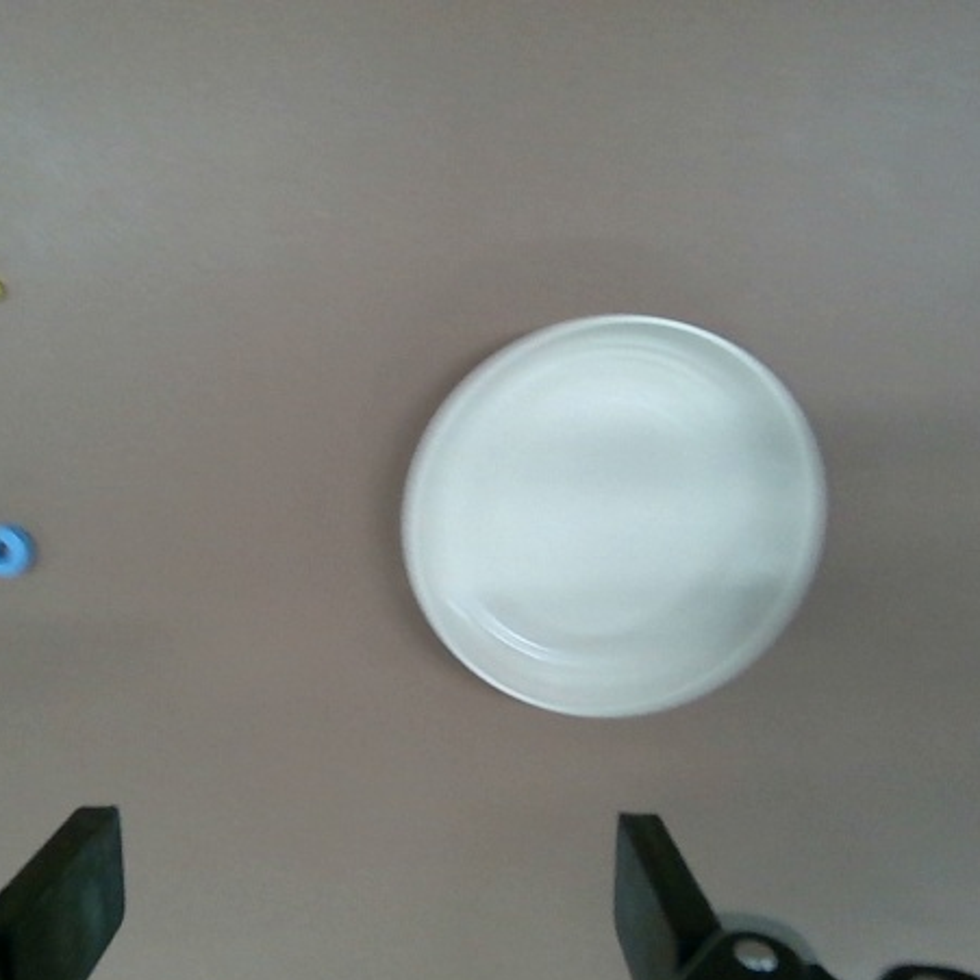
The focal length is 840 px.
In the end effector frame, what up/down move lines me up with the beige plate at (616, 513)? Use a full sentence. -> In gripper coordinates, the vertical delta from the gripper's pointing axis to the beige plate at (616, 513) is 3.5 cm up.
How much left-right adjustment before the fingers are lined up with the beige plate at (616, 513)? Use a full sentence. -> The side-to-side move that centers the gripper on the beige plate at (616, 513) is 10.5 cm to the right.
would 60 cm of forward travel leave the gripper short of the beige plate at (616, 513) -> Nope.
